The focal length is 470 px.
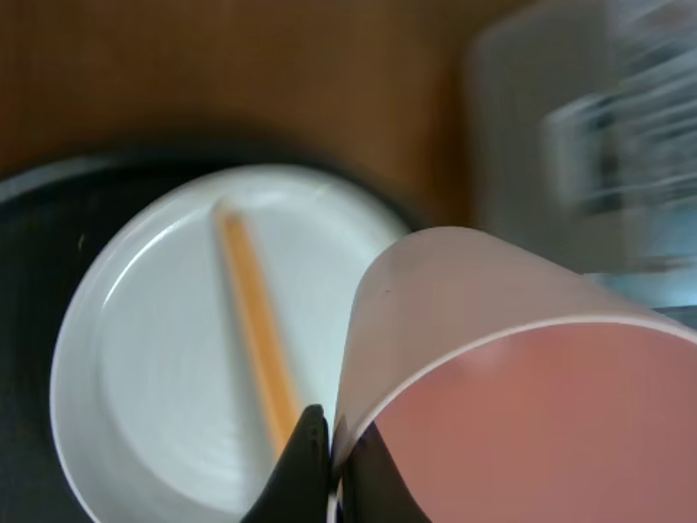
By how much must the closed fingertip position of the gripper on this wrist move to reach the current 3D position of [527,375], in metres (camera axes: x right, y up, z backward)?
(0.058, -0.001, -0.052)

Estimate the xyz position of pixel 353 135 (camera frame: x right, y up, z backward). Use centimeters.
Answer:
(0.3, 7.5, -28.1)

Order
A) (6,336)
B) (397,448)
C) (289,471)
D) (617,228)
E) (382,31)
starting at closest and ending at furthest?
(289,471)
(397,448)
(6,336)
(617,228)
(382,31)

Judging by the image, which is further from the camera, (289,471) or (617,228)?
(617,228)

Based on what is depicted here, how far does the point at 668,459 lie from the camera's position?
11.9cm

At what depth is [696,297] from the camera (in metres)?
0.312

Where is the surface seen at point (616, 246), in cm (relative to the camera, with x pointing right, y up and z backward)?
(14.3, 0.8, -25.3)

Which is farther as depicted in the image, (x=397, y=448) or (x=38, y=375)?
(x=38, y=375)

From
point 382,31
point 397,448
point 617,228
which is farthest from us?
point 382,31

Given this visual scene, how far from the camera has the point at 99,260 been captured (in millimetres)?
204

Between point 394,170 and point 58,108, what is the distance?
18.1 cm

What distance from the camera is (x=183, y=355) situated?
0.224 m

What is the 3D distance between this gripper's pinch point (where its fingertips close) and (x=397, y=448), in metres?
0.051

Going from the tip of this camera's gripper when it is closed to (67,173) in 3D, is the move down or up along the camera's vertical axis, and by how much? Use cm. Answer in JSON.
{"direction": "up", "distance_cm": 7.1}

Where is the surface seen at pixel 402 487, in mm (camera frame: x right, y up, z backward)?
(7, -30, -62)

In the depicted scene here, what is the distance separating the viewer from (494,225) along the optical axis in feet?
1.046

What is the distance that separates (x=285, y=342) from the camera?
248mm

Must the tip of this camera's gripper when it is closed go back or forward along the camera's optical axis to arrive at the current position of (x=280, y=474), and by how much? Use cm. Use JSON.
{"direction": "back", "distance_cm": 2.9}

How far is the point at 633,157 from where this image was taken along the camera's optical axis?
24.4 centimetres

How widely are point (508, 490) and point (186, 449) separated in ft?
0.505

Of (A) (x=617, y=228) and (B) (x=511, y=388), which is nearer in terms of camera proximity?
(B) (x=511, y=388)

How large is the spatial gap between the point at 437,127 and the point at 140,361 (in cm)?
22.9

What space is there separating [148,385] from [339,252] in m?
0.117

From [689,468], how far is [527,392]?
0.139ft

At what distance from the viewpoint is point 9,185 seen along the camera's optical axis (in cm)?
18.0

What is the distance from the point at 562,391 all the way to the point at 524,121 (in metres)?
0.203

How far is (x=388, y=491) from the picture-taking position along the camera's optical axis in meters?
0.061
